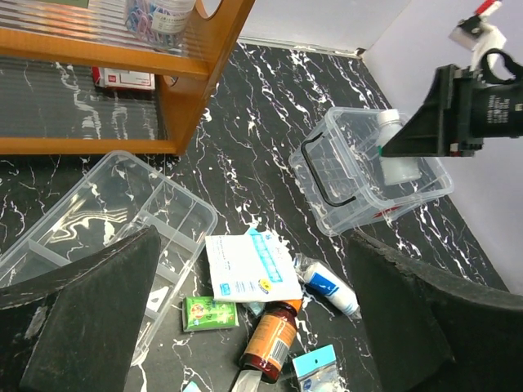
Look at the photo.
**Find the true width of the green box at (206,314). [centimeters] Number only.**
3.4

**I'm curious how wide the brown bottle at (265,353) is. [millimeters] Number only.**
42

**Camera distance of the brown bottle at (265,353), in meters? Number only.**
0.335

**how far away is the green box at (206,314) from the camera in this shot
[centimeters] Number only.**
34.8

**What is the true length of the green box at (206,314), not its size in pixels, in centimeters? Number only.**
5.9

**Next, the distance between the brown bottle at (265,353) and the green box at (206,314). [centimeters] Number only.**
7.5

